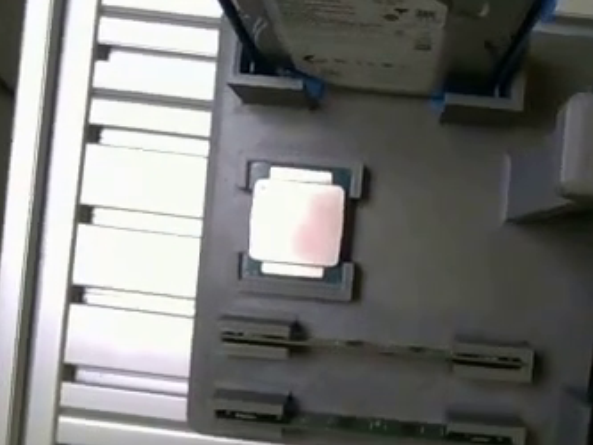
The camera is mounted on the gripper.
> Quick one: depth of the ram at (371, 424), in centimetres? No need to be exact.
Roughly 33cm
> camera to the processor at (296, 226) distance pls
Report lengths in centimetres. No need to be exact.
Roughly 32cm
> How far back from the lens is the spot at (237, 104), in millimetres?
Roughly 345mm
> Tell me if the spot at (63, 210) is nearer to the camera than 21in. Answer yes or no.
Yes
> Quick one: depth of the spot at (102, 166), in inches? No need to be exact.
Roughly 14in
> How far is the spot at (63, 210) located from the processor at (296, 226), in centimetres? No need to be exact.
Roughly 12cm
